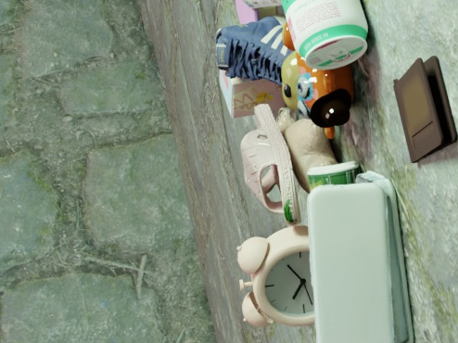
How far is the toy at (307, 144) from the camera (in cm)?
124.8
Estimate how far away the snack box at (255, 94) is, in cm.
142.4
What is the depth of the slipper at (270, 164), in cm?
119.6
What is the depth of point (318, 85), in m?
1.026
